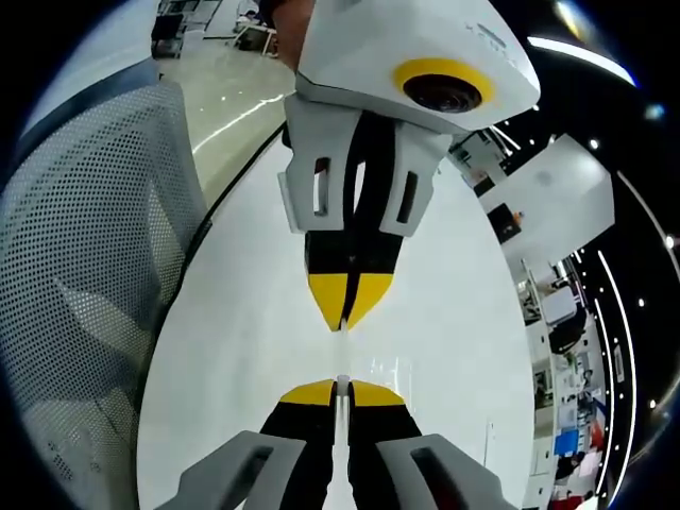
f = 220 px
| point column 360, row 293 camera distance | 136mm |
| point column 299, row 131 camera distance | 87mm |
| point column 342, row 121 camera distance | 88mm |
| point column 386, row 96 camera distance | 66mm |
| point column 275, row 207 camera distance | 278mm |
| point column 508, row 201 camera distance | 1805mm |
